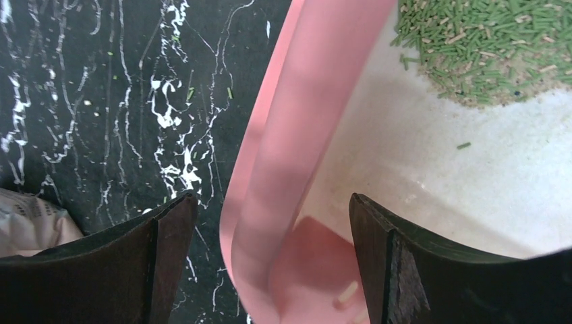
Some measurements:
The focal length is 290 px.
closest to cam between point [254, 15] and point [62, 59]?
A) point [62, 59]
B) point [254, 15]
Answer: B
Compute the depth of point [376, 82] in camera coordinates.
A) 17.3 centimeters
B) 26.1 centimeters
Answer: A
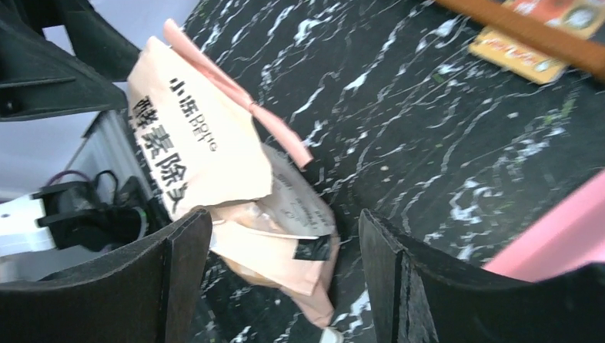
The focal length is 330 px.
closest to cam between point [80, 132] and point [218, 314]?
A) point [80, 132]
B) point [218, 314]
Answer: B
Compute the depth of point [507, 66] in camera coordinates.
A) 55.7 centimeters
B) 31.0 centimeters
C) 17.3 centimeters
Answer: B
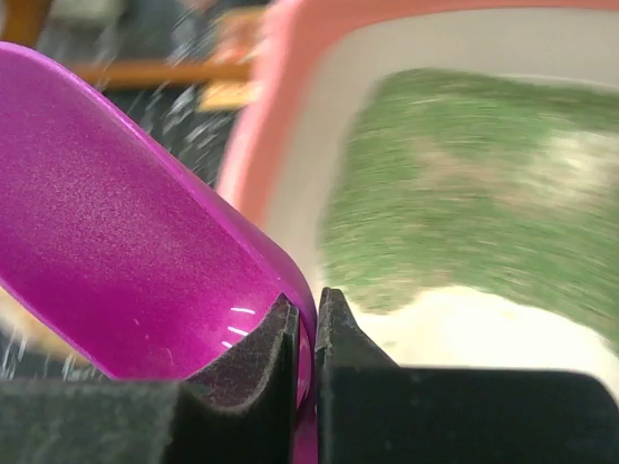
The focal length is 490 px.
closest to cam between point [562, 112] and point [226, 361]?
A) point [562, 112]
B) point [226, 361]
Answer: B
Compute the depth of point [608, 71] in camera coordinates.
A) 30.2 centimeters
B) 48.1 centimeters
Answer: A
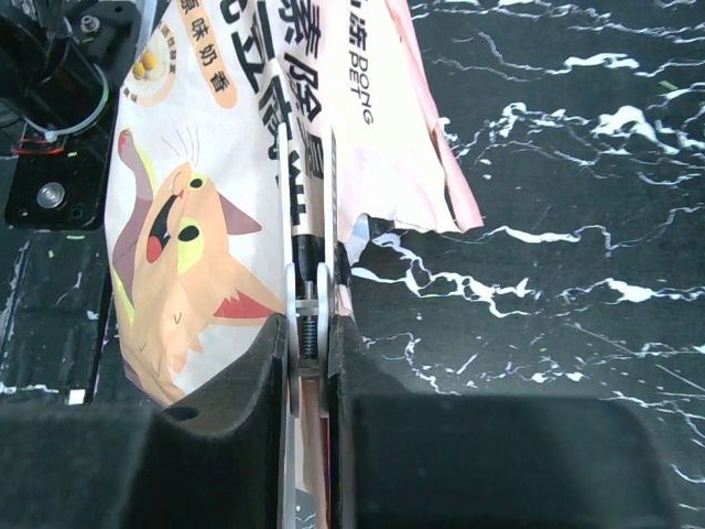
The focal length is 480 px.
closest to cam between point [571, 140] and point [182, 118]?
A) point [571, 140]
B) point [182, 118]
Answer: B
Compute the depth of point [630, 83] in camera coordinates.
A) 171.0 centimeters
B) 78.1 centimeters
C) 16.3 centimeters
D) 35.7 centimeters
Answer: D
